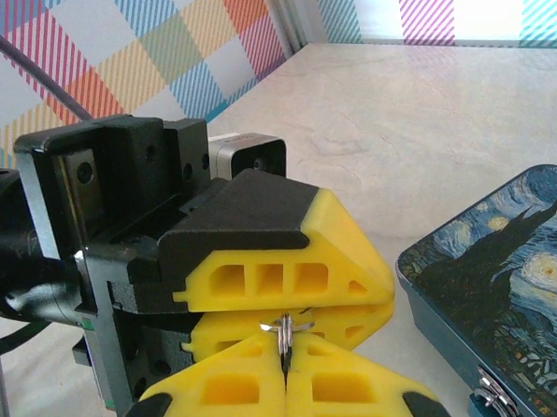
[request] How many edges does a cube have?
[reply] A cube has 12 edges.
[request] Who's closer to the camera, pixel 421,18 or pixel 62,183?
[reply] Pixel 62,183
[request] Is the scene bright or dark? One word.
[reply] Bright
[request] What's the z-distance of the spot @ 487,416 from the camera? Round it.
[reply] 20 cm
[request] Guess how far the spot @ 284,332 is from the lens. Round it.
[reply] 9 cm
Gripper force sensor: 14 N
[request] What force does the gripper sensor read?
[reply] The gripper force sensor reads 14 N.
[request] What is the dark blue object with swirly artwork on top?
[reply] It is a box with a swirling night-sky painting on its lid.
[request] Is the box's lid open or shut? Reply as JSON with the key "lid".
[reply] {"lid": "shut"}
[request] Is the painted tin @ 508,280 in front of pixel 374,302, as seen from the camera? (yes/no)
[reply] No
